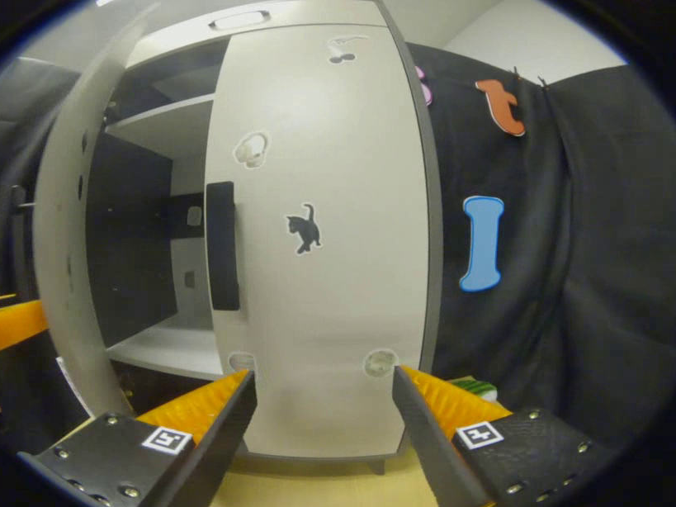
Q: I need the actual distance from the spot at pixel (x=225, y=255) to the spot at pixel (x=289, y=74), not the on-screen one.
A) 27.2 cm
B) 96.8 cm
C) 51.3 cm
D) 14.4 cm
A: A)
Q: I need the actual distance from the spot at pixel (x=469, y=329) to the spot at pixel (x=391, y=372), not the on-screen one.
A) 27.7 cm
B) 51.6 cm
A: B)
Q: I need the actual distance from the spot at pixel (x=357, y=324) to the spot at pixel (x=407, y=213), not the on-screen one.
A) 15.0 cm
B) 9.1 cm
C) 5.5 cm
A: A)
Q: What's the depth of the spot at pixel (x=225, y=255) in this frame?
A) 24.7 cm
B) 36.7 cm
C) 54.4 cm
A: A)
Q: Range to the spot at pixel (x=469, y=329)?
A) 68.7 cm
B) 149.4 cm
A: A)
